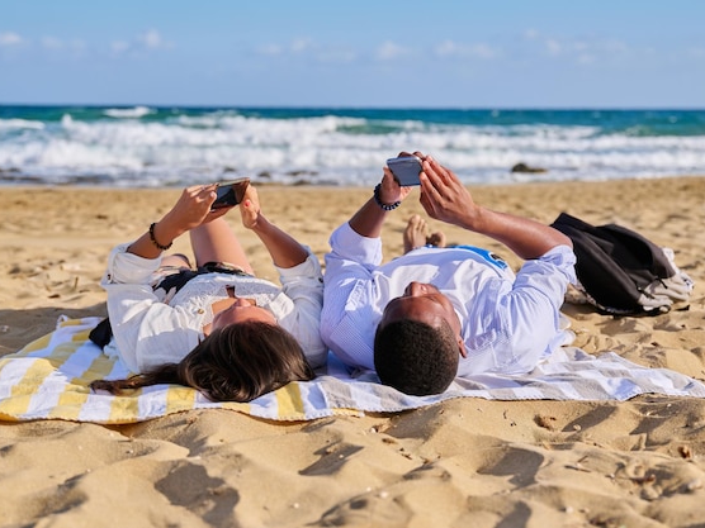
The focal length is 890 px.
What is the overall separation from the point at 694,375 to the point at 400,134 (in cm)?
2433

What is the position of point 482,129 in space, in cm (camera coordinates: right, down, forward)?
(462, -478, 3166)

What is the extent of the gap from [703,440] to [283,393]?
157 centimetres

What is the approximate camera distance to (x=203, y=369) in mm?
3525

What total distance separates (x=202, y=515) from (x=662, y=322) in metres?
3.40

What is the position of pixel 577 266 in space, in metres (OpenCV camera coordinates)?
(1.26, 0.01, 4.99)

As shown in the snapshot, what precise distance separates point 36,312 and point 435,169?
8.86 ft

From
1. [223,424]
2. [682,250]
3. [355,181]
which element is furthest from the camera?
[355,181]

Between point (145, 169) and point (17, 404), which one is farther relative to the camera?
point (145, 169)

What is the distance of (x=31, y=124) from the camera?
2773 centimetres

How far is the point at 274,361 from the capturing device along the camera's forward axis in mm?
3588

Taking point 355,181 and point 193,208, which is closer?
point 193,208

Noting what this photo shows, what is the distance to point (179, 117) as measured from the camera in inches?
1273

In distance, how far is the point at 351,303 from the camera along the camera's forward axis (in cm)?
384

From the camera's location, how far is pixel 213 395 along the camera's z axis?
3.50m

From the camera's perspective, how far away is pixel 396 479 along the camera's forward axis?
2.75 meters

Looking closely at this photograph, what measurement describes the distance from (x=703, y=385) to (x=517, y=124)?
34782 millimetres

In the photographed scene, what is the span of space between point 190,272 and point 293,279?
57 cm

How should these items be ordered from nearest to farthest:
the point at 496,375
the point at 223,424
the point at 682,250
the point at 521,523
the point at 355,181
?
the point at 521,523
the point at 223,424
the point at 496,375
the point at 682,250
the point at 355,181

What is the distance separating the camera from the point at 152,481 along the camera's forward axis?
2.71 meters

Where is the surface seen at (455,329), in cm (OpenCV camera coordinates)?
(42, 27, 362)

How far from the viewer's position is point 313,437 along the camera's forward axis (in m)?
3.11

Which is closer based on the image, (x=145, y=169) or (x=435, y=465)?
(x=435, y=465)
